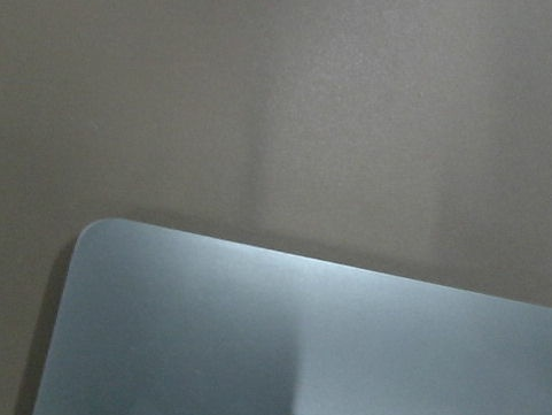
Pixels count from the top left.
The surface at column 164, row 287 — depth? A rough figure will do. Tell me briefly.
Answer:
It's roughly 0.16 m from the lens.
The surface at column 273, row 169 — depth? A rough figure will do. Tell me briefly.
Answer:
It's roughly 0.18 m from the lens.
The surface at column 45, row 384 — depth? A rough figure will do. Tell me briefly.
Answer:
It's roughly 0.15 m from the lens.
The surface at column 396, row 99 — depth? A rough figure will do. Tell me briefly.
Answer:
It's roughly 0.20 m from the lens.
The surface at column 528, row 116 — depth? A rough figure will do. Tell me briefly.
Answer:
It's roughly 0.22 m from the lens.
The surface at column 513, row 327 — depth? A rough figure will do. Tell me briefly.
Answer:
It's roughly 0.20 m from the lens.
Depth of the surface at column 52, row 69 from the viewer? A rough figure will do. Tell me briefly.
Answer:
Estimated at 0.16 m.
